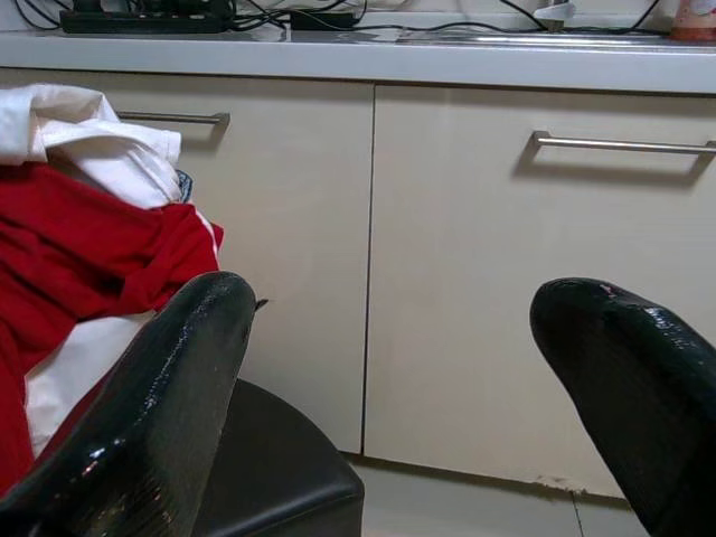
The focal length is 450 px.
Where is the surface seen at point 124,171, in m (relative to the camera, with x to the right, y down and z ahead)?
(-0.169, -0.069, 0.333)

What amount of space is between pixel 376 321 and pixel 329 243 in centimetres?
13.7

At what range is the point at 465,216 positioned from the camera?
560 millimetres

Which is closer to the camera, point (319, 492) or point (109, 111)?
point (109, 111)

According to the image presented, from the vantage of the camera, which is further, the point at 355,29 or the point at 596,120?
the point at 355,29

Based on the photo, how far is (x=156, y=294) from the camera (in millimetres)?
340

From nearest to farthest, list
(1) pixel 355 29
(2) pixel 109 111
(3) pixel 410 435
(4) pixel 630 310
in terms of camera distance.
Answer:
(4) pixel 630 310
(2) pixel 109 111
(3) pixel 410 435
(1) pixel 355 29

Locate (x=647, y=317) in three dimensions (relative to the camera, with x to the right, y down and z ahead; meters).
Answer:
(0.047, 0.008, 0.072)

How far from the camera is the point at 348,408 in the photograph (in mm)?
760

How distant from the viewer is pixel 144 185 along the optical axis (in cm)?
33.9

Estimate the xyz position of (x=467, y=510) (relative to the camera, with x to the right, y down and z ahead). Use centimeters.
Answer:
(20.1, 43.9, 80.5)

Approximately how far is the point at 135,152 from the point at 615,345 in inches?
13.73

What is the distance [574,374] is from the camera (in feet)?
0.29

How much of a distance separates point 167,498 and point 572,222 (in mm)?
556

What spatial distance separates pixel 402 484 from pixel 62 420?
25.96 inches

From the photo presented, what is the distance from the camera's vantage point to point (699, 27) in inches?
27.99

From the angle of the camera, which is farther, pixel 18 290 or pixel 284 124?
pixel 284 124

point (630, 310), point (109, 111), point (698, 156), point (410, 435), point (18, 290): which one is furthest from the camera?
point (410, 435)

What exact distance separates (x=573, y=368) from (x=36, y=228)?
0.32 meters

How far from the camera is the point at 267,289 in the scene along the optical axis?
0.68 metres

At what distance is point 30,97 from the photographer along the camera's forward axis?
290mm

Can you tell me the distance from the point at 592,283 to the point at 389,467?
87.1 centimetres

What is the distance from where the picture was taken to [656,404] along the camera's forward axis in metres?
0.07
